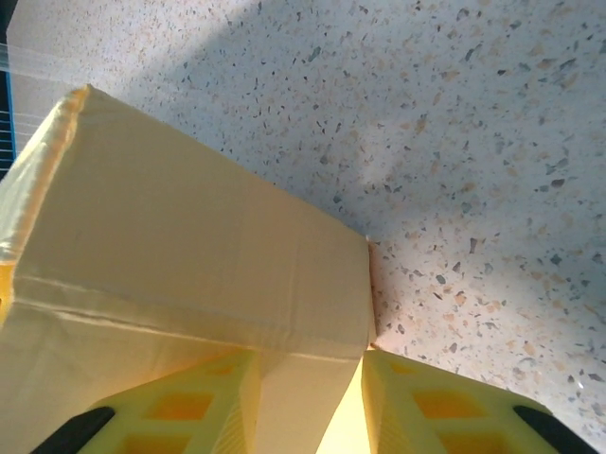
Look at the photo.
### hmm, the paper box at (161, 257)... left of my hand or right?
Left.

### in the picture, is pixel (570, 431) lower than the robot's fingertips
Yes.

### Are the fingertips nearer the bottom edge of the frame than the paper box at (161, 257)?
Yes.

